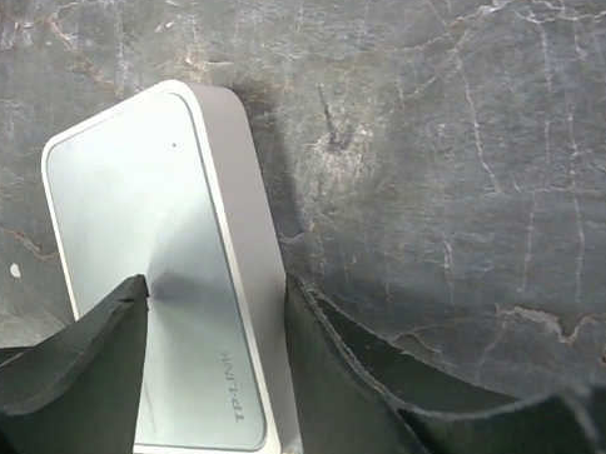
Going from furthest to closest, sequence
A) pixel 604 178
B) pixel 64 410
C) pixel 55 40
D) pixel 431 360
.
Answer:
pixel 55 40 > pixel 431 360 > pixel 604 178 > pixel 64 410

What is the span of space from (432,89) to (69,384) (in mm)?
102

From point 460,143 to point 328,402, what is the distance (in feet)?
0.239

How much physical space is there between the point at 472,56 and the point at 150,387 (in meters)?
0.121

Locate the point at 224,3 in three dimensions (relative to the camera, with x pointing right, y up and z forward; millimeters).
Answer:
(-23, 65, 154)

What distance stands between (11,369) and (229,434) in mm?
77

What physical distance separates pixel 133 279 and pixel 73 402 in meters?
0.073

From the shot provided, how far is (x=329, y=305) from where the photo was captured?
0.120 m

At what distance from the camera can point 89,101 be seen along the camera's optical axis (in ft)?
0.603

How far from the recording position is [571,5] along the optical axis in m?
0.117

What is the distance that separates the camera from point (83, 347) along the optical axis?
0.089 m

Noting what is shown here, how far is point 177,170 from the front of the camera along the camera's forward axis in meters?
0.140

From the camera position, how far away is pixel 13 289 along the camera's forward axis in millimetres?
219

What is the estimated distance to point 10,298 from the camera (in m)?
0.222

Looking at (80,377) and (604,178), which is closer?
(80,377)

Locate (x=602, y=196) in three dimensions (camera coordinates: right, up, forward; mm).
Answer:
(60, 6, 119)

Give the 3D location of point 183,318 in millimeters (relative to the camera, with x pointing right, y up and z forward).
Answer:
(-33, -25, 145)

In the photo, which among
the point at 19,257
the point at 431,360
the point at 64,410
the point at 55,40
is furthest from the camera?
the point at 19,257

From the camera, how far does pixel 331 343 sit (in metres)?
0.097

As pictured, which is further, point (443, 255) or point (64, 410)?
point (443, 255)

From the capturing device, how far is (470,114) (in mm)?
128

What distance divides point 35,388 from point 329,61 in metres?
0.106

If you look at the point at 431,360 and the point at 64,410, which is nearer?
the point at 64,410
